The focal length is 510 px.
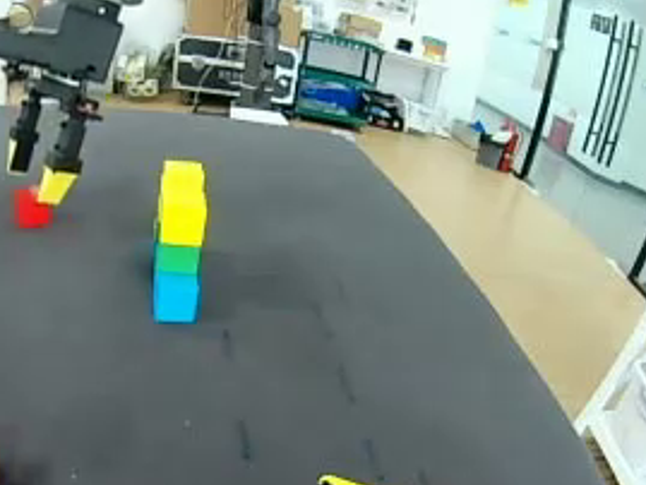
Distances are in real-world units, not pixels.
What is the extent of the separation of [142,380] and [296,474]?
0.116 metres

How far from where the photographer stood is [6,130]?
0.643m

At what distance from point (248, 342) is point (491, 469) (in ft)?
0.672

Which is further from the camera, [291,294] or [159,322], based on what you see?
[291,294]

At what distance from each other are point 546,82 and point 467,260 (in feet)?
9.092

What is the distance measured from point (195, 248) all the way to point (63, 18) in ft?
0.753

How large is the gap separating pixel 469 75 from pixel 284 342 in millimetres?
5337

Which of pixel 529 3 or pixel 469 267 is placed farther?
pixel 529 3

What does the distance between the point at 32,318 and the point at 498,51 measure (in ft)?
18.006

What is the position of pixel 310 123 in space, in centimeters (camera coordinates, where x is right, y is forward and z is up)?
(-6.3, 417.8, 98.1)

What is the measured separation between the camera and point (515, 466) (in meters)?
0.333

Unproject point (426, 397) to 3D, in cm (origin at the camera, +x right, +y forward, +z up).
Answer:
(8.4, 37.2, -11.2)

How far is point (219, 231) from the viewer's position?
511 millimetres

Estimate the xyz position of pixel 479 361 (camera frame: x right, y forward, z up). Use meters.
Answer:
(0.145, 0.436, -0.099)

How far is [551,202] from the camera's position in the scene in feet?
13.863

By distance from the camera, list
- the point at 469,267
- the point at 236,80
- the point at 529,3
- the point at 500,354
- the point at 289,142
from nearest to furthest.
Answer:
1. the point at 500,354
2. the point at 289,142
3. the point at 469,267
4. the point at 236,80
5. the point at 529,3

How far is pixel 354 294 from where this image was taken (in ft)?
1.551

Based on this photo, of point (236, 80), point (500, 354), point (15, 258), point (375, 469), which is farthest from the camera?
point (236, 80)

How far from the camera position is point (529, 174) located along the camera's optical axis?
465.6 cm

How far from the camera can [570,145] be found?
4.173m

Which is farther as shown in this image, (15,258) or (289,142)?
(289,142)

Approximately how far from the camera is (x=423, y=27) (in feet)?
15.512

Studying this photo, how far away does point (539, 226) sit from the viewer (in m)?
3.448
